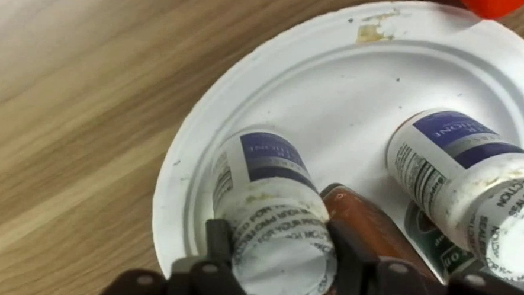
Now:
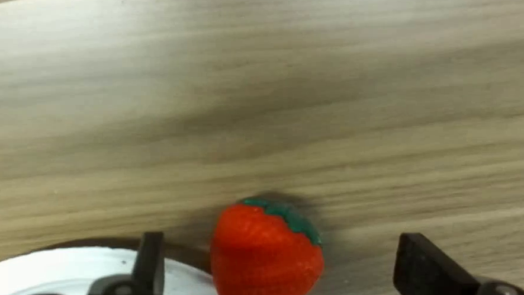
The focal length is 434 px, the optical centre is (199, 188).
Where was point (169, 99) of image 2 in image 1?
out of view
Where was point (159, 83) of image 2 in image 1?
out of view
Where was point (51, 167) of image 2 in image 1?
out of view
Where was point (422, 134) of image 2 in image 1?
out of view
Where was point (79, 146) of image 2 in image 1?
out of view
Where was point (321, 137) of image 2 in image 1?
out of view
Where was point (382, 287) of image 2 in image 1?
out of view
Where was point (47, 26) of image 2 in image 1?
out of view
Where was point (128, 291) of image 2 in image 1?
on the gripper
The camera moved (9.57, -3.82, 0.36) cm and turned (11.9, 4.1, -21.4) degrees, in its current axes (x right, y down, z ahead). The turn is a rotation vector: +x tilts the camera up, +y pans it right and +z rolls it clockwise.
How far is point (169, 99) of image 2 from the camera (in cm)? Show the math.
In image 1: out of view, so can't triangulate
Depth ~ 18.6 cm
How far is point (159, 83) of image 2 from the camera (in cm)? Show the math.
In image 1: out of view, so can't triangulate
Depth ~ 18.4 cm
